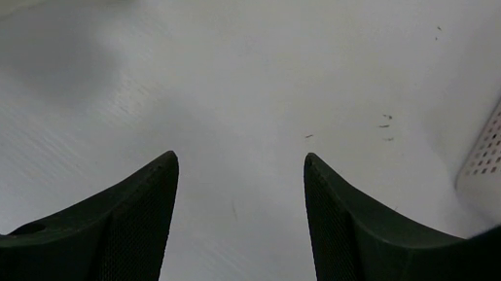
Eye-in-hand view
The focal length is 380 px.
Which way should the basket at (493, 172) slide to reach the nearer side edge of the photo, right or left?
a: right
b: left
a
For the part of the basket at (493, 172) to be kept by the crop, which half of the frame should be trimmed off, left or right?
a: left
b: right
a
